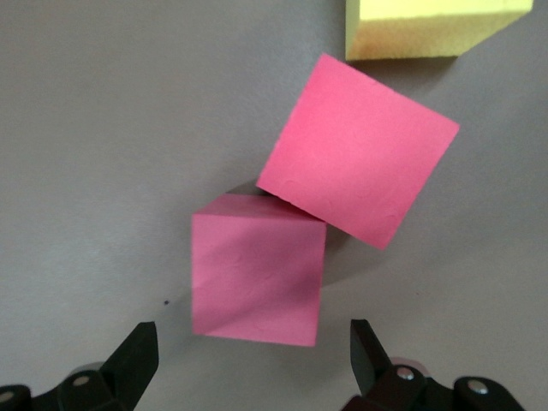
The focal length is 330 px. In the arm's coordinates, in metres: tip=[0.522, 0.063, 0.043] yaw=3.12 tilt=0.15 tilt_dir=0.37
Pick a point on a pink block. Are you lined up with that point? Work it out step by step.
Pink block: pixel (358, 149)
Spot straight below the gripper: (254, 327)
Offset right in the image ≈ 0.047 m
Offset up in the image ≈ 0.086 m
Image right, in the arm's axes = (cos(yaw), sin(yaw)) = (cos(3.12), sin(3.12)) = (-1.000, 0.022)
Image up, in the arm's axes = (-sin(yaw), cos(yaw)) = (-0.022, -1.000)
Move = offset right · image right + offset up · image up = 0.047 · (-1.000, 0.022) + 0.086 · (-0.022, -1.000) = (-0.049, -0.085) m
New position = tip + move = (0.522, 0.063) + (-0.049, -0.085) = (0.473, -0.022) m
Distance to move = √((-0.049)² + (-0.085)²) = 0.098 m
Lined up (within 0.02 m)? 0.098 ≥ 0.02, so no
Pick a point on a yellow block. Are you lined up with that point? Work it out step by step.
Yellow block: pixel (385, 29)
Spot straight below the gripper: (254, 327)
Offset right in the image ≈ 0.058 m
Offset up in the image ≈ 0.136 m
Image right, in the arm's axes = (cos(yaw), sin(yaw)) = (cos(3.12), sin(3.12)) = (-1.000, 0.022)
Image up, in the arm's axes = (-sin(yaw), cos(yaw)) = (-0.022, -1.000)
Move = offset right · image right + offset up · image up = 0.058 · (-1.000, 0.022) + 0.136 · (-0.022, -1.000) = (-0.061, -0.135) m
New position = tip + move = (0.522, 0.063) + (-0.061, -0.135) = (0.461, -0.072) m
Distance to move = √((-0.061)² + (-0.135)²) = 0.148 m
Lined up (within 0.02 m)? 0.148 ≥ 0.02, so no
